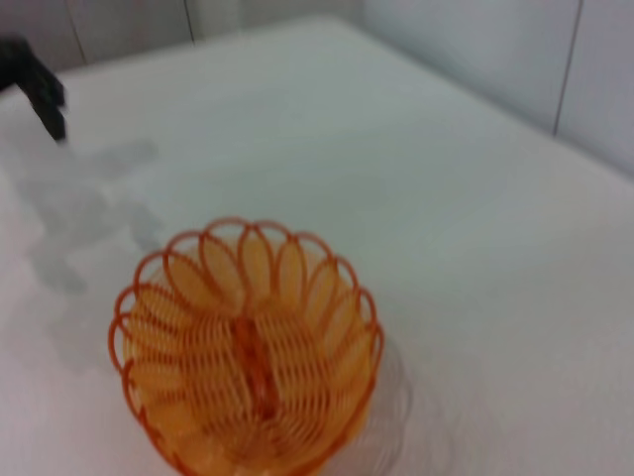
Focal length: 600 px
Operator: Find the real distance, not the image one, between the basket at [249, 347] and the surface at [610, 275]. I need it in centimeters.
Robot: about 25.6 cm
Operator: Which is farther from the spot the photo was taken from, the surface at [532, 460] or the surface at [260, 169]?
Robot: the surface at [260, 169]
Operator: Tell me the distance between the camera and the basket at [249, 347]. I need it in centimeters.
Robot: about 35.2 cm
